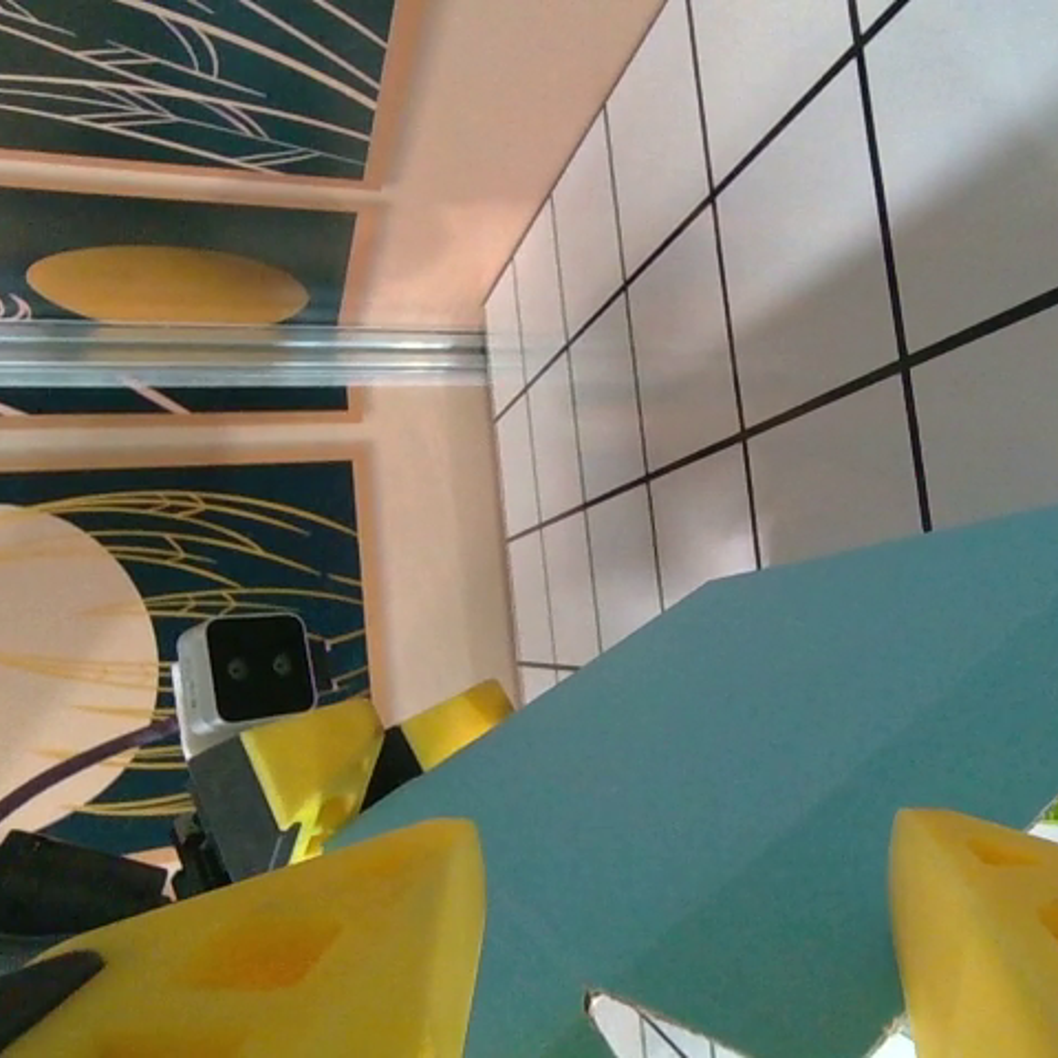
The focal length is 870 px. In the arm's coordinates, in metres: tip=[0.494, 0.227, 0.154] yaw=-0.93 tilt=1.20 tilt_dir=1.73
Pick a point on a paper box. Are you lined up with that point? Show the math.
Paper box: at (1008, 649)
Where the gripper would land if lowered straight down: (991, 800)
Gap right in the picture ≈ -0.016 m
Gap up in the picture ≈ 0.016 m
Picture right, in the arm's axes = (cos(yaw), sin(yaw)) = (cos(-0.93), sin(-0.93)) = (0.598, -0.802)
Picture up, in the arm's axes = (-sin(yaw), cos(yaw)) = (0.802, 0.598)
Move = gap right · picture right + gap up · picture up = -0.016 · (0.598, -0.802) + 0.016 · (0.802, 0.598) = (0.003, 0.022) m
Target = tip + move = (0.494, 0.227) + (0.003, 0.022) = (0.497, 0.249) m
Length of the move = √(0.003² + 0.022²) = 0.022 m
Lined up (within 0.02 m)? 0.022 ≥ 0.02, so no
